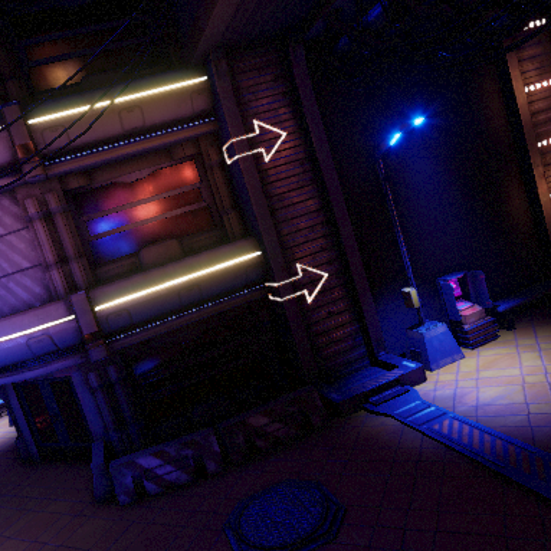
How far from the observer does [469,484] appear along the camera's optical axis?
797 cm

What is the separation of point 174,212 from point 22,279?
14.5 ft

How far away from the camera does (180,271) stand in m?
11.6

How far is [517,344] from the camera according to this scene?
1280 centimetres

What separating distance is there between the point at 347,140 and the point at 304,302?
4.67 m

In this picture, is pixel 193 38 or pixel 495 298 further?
pixel 495 298

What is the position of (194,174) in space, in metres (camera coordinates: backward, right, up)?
(-12.87, -2.34, 2.85)

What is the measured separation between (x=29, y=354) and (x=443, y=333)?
34.8ft

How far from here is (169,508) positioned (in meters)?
9.27

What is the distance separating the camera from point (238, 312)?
13093mm

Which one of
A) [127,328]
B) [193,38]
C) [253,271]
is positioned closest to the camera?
[193,38]

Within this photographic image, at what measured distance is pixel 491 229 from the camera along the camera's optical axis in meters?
15.0

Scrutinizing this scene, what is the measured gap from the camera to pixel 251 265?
12.2m

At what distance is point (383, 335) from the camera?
13.8 meters

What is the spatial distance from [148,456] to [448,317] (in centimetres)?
892

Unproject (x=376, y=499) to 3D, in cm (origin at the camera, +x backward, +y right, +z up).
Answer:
(-810, 165, -382)

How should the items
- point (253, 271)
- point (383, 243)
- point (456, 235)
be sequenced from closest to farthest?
point (253, 271), point (383, 243), point (456, 235)

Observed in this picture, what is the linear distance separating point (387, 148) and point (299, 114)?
8.31 feet

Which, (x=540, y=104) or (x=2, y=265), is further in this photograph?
(x=540, y=104)

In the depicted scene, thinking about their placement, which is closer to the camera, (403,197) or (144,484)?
(144,484)

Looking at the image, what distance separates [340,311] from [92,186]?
7513mm

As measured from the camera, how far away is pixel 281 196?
12.3 meters

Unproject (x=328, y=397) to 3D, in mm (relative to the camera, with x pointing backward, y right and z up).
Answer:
(-11496, 1225, -2986)
